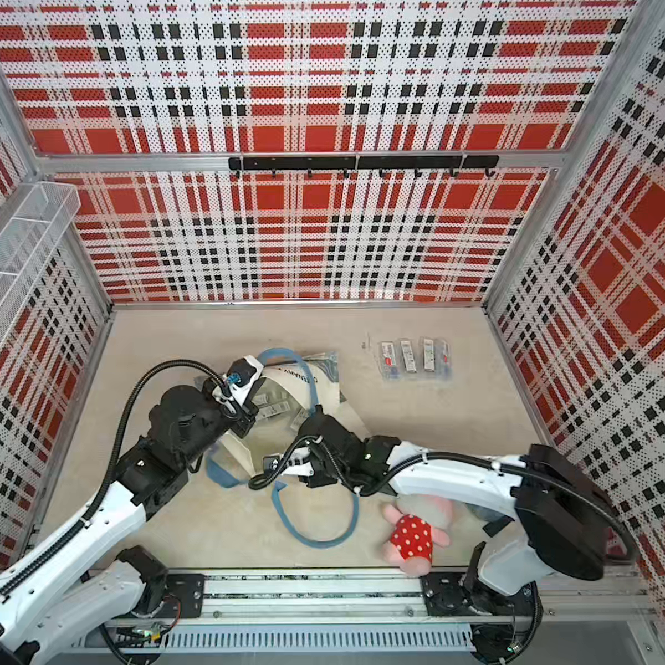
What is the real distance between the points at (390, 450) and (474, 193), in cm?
73.3
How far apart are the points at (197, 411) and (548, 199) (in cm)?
96.4
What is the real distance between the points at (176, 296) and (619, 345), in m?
1.110
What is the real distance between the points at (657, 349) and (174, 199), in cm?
104.5
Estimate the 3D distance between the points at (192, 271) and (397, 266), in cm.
60.9
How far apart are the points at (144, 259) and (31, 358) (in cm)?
40.3
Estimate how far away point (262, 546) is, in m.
0.821
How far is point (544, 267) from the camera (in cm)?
102.3
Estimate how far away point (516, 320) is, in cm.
115.1
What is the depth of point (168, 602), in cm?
73.7
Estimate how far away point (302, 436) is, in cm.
65.7
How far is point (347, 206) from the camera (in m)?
1.038
